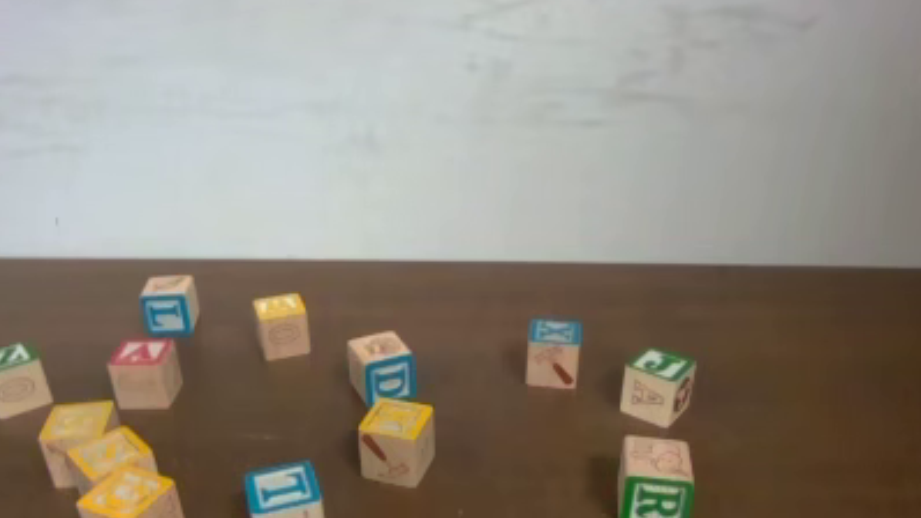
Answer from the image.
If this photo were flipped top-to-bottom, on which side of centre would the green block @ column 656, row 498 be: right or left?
right
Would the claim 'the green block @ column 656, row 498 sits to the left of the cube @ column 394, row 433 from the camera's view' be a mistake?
yes
